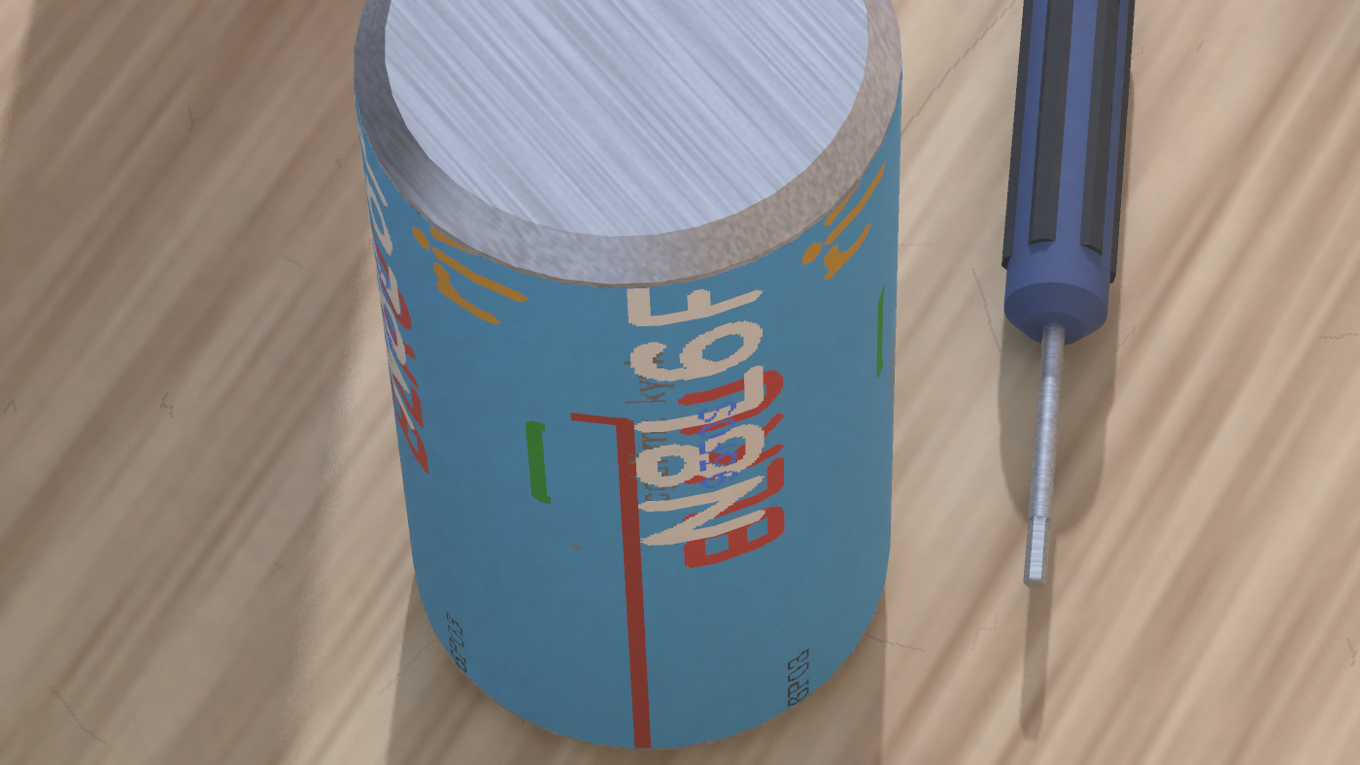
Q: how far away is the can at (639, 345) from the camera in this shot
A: Estimated at 623 mm.
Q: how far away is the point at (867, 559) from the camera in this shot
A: Estimated at 701 mm.
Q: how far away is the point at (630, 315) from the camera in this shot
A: Estimated at 618 mm.
